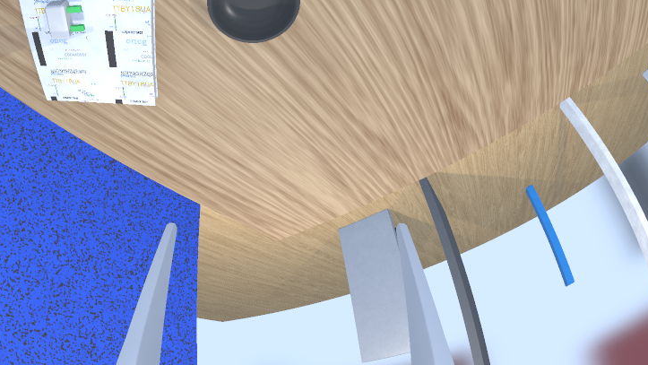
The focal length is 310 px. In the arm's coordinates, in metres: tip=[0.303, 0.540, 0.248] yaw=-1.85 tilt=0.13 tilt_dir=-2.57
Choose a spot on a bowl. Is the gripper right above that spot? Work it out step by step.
Bowl: pixel (254, 1)
Going straight down, the gripper lands at: (261, 1)
Error right in the image ≈ -0.008 m
Error up in the image ≈ 0.001 m
Image right, in the arm's axes = (cos(yaw), sin(yaw)) = (cos(-1.85), sin(-1.85)) = (-0.276, -0.961)
Image up, in the arm's axes = (-sin(yaw), cos(yaw)) = (0.961, -0.276)
Move = error right × image right + error up × image up = -0.008 × (-0.276, -0.961) + 0.001 × (0.961, -0.276) = (0.003, 0.007) m
New position = tip + move = (0.303, 0.540) + (0.003, 0.007) = (0.306, 0.547) m
Distance to move = √(0.003² + 0.007²) = 0.008 m
Lined up (within 0.02 m)? 0.008 < 0.02, so yes
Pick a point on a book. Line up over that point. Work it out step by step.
Book: pixel (106, 14)
Going straight down, the gripper lands at: (261, 1)
Error right in the image ≈ -0.157 m
Error up in the image ≈ 0.015 m (measured parallel to the ground, though from here the point appears below the landing spot)
Image right, in the arm's axes = (cos(yaw), sin(yaw)) = (cos(-1.85), sin(-1.85)) = (-0.276, -0.961)
Image up, in the arm's axes = (-sin(yaw), cos(yaw)) = (0.961, -0.276)
Move = error right × image right + error up × image up = -0.157 × (-0.276, -0.961) + 0.015 × (0.961, -0.276) = (0.058, 0.147) m
New position = tip + move = (0.303, 0.540) + (0.058, 0.147) = (0.361, 0.687) m
Distance to move = √(0.058² + 0.147²) = 0.158 m
Lined up already (within 0.02 m)? 0.158 ≥ 0.02, so no
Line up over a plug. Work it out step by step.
Plug: pixel (62, 19)
Going straight down, the gripper lands at: (261, 1)
Error right in the image ≈ -0.199 m
Error up in the image ≈ 0.029 m (measured parallel to the ground, though from here the point appears below the landing spot)
Image right, in the arm's axes = (cos(yaw), sin(yaw)) = (cos(-1.85), sin(-1.85)) = (-0.276, -0.961)
Image up, in the arm's axes = (-sin(yaw), cos(yaw)) = (0.961, -0.276)
Move = error right × image right + error up × image up = -0.199 × (-0.276, -0.961) + 0.029 × (0.961, -0.276) = (0.083, 0.183) m
New position = tip + move = (0.303, 0.540) + (0.083, 0.183) = (0.386, 0.723) m
Distance to move = √(0.083² + 0.183²) = 0.201 m
Lined up already (within 0.02 m)? 0.201 ≥ 0.02, so no
